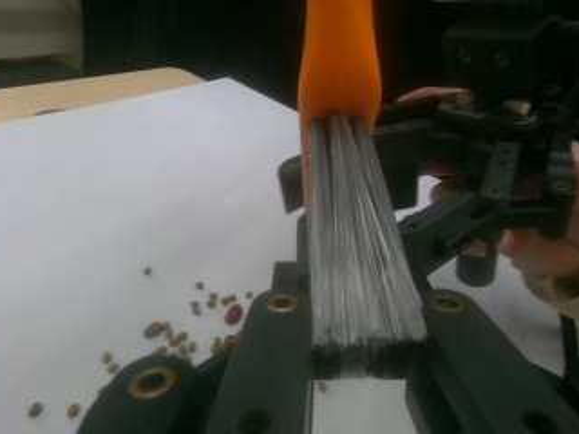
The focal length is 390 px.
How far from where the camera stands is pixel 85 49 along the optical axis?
139.2cm

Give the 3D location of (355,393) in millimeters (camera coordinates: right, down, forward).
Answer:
(39, 103, 228)

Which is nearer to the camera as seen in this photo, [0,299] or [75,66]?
[0,299]

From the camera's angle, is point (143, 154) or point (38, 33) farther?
point (38, 33)

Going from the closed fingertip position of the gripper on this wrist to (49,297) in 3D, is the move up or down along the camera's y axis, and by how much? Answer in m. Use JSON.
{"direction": "down", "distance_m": 0.038}

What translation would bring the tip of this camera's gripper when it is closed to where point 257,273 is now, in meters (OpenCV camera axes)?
(-0.036, 0.033, 0.171)

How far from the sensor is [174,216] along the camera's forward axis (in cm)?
31.1

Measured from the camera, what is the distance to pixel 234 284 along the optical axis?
0.270 m

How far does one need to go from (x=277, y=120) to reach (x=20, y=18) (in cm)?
125.8

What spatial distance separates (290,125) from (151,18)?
1010 mm

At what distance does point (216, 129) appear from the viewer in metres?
0.448

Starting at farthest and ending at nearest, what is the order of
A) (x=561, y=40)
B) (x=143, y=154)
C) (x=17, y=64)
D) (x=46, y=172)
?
(x=17, y=64) → (x=143, y=154) → (x=46, y=172) → (x=561, y=40)

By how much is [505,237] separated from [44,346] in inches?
9.47

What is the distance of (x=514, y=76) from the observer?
6.24 inches

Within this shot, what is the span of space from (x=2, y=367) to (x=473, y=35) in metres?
0.262

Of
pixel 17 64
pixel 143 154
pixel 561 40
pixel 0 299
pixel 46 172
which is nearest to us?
pixel 561 40

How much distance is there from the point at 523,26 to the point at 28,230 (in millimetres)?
298

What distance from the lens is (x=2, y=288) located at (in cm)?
22.4

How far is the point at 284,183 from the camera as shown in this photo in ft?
0.612

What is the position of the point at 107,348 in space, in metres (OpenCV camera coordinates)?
(-0.097, 0.070, 0.213)

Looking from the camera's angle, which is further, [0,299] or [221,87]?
[221,87]

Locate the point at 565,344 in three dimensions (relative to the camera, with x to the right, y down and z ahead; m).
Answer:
(0.228, 0.105, 0.313)

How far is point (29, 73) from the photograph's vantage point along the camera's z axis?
152.6cm

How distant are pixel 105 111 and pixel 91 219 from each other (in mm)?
177

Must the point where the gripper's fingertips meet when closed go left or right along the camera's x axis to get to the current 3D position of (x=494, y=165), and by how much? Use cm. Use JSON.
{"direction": "right", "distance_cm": 6.7}

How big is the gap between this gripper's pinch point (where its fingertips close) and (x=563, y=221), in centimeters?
9.7

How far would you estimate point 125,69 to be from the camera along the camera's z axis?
4.573ft
